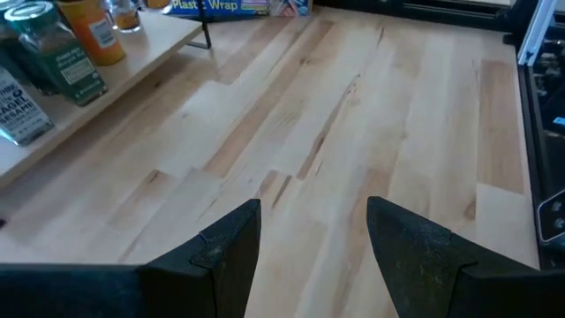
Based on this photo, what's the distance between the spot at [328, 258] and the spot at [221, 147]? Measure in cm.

19.1

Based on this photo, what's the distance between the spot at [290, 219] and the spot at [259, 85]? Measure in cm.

23.7

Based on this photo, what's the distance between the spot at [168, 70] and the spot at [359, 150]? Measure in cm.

34.9

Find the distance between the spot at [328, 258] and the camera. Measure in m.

0.269

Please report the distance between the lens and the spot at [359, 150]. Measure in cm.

35.3

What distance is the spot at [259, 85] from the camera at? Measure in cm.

44.6

